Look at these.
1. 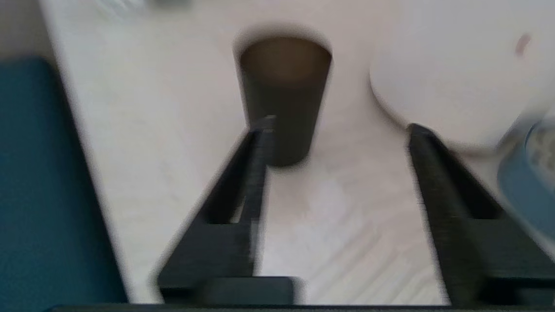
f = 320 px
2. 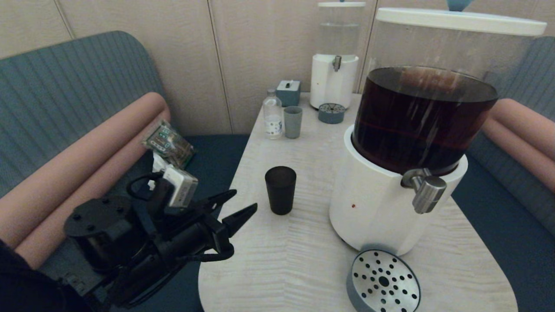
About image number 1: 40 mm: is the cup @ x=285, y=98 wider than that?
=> yes
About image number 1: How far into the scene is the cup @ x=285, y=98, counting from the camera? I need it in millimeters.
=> 250 mm
